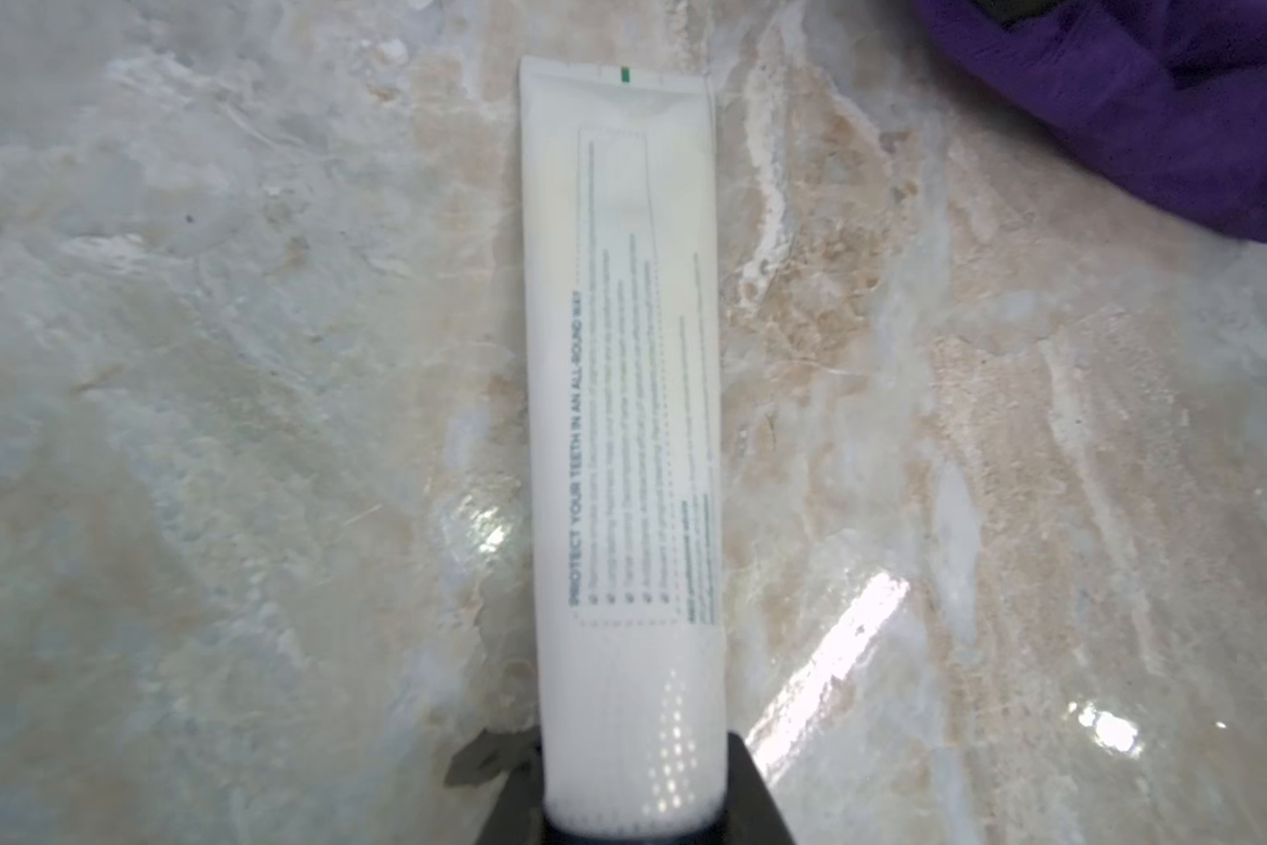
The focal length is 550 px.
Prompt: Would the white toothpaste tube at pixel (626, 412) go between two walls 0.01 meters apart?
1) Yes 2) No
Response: 2

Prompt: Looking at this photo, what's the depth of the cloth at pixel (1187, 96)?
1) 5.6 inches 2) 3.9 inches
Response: 1

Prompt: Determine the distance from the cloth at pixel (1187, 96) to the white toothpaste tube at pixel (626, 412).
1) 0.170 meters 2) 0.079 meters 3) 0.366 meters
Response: 1

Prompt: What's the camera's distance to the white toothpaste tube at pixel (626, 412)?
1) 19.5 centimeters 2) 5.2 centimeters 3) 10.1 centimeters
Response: 3

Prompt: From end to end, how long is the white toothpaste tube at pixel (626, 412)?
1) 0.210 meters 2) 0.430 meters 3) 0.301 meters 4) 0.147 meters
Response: 4

